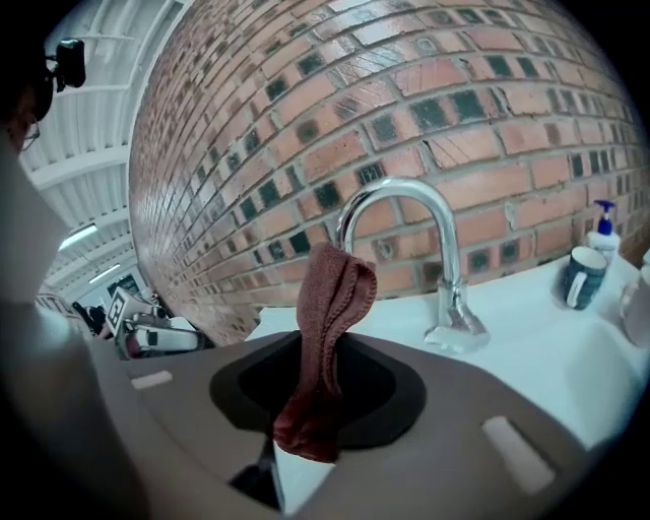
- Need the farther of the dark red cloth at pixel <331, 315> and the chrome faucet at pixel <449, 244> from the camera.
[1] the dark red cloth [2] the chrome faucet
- 2
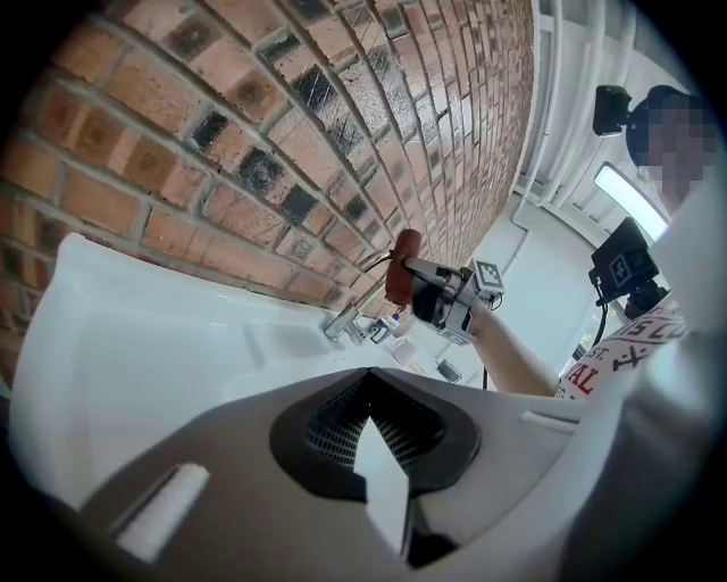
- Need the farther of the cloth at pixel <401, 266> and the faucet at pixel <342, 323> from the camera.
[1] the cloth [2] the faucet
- 2
